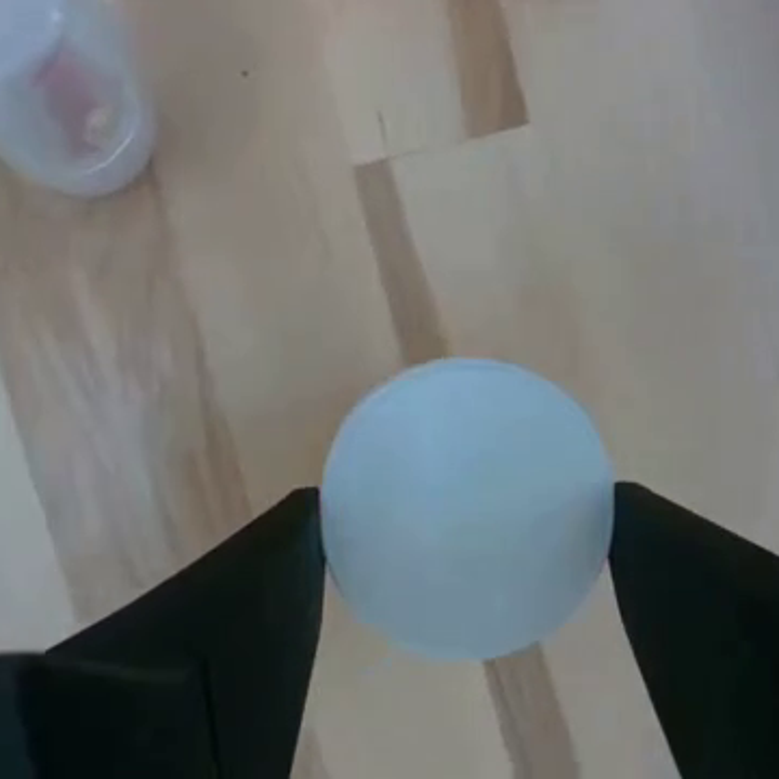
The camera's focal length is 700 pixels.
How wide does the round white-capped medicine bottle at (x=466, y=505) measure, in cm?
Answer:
roughly 4.2 centimetres
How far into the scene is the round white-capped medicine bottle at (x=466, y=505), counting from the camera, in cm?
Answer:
roughly 9.9 centimetres
